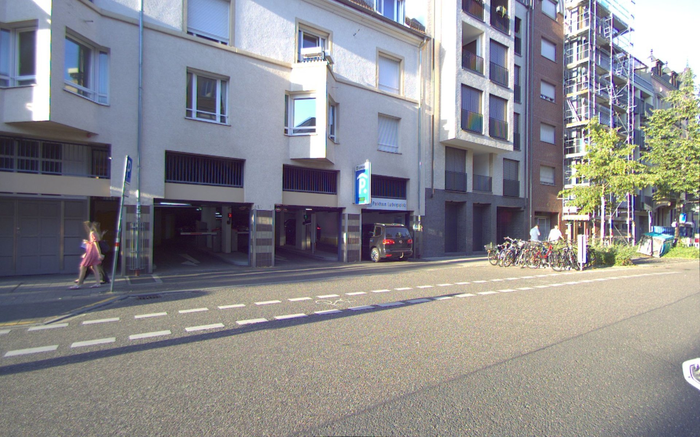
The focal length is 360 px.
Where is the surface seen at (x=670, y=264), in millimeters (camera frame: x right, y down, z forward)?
(13056, 1717, 14762)

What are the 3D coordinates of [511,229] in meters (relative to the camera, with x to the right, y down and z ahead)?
(10.41, 0.51, 23.57)

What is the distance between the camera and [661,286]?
28.9 ft

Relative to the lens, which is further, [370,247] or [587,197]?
[587,197]

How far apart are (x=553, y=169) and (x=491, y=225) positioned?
809cm

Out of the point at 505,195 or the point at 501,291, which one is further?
the point at 505,195

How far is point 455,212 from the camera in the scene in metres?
20.2

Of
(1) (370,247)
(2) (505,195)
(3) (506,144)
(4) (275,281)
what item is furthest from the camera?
(2) (505,195)

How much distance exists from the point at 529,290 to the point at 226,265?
9.65 m

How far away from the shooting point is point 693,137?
20781 mm

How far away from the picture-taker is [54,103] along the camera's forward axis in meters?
9.24

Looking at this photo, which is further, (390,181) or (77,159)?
(390,181)

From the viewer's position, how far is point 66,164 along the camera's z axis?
438 inches

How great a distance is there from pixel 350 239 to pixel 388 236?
5.36 ft

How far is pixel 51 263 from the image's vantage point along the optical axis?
36.1 ft

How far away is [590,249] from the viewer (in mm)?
14761

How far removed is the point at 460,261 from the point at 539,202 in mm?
11992

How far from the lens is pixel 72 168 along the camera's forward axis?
1118 centimetres

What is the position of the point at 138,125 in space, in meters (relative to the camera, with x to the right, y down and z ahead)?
(-6.54, -2.80, 10.96)

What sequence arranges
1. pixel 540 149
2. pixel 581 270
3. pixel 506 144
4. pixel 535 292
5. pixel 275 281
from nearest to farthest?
pixel 535 292
pixel 275 281
pixel 581 270
pixel 506 144
pixel 540 149

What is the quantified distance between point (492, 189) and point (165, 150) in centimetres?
1720

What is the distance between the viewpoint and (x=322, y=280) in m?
10.1

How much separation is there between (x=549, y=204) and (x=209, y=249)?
72.4 ft
